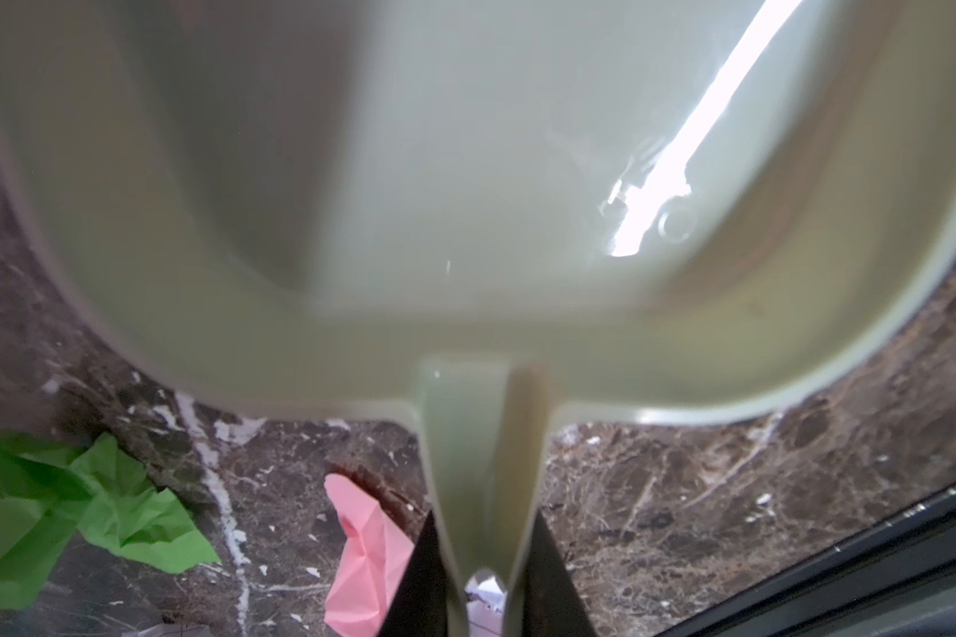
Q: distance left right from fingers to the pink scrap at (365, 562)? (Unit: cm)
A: 4 centimeters to the left.
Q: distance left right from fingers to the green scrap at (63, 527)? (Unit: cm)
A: 13 centimeters to the left.
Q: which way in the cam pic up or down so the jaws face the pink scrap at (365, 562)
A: Down.
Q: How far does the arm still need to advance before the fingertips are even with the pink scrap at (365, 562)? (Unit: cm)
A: 2 centimeters.
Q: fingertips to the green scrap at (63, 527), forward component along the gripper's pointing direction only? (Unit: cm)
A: 2 centimeters.
